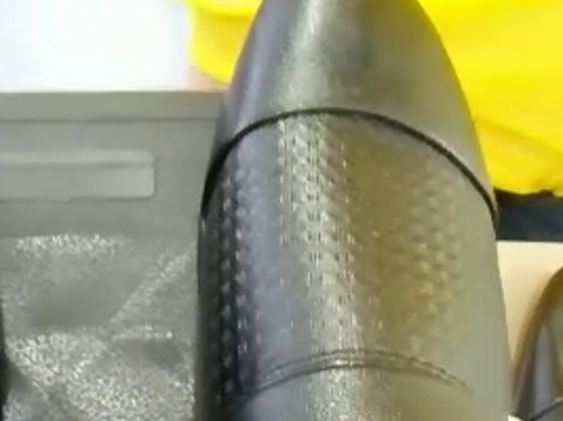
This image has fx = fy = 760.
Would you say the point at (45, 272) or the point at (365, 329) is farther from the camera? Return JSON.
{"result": "point at (45, 272)"}
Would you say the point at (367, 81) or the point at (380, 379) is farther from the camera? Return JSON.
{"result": "point at (367, 81)"}
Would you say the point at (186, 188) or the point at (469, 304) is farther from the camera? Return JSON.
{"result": "point at (186, 188)"}
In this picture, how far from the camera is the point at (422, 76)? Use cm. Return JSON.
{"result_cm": 19.2}
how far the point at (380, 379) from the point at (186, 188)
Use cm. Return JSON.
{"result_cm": 10.1}
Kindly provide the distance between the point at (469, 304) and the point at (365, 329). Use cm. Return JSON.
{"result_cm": 2.7}
